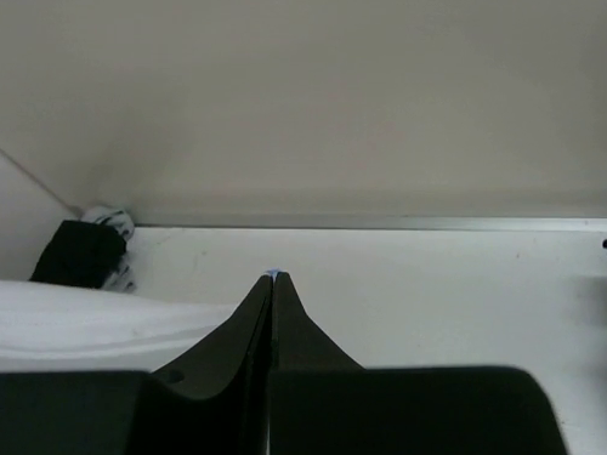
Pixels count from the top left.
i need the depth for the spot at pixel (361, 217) 0.712 m
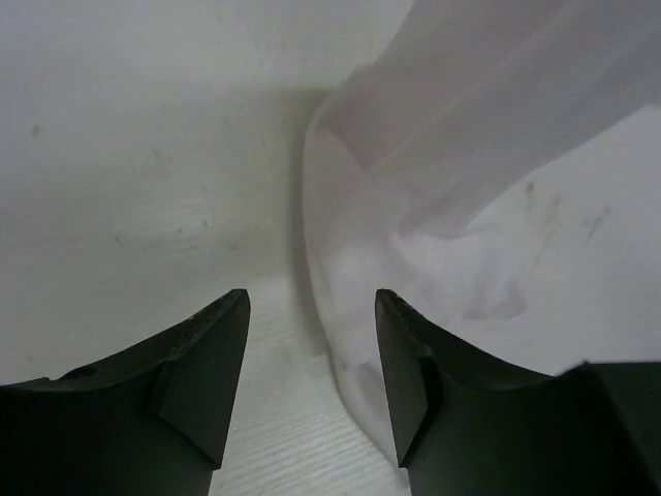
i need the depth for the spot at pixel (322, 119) 0.247 m
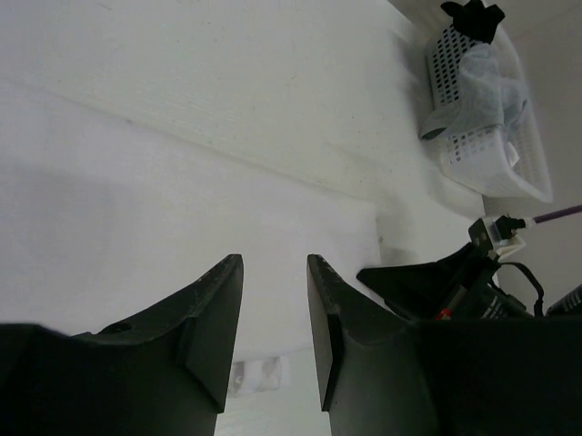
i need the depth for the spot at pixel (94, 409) 0.046 m
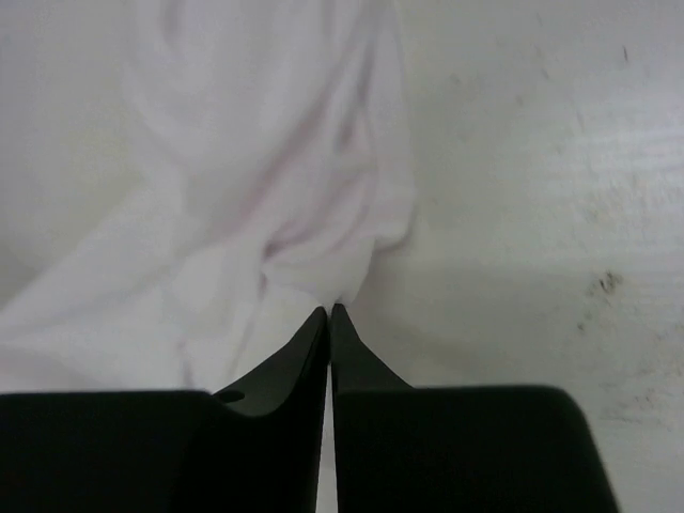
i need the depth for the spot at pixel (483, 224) 0.168 m
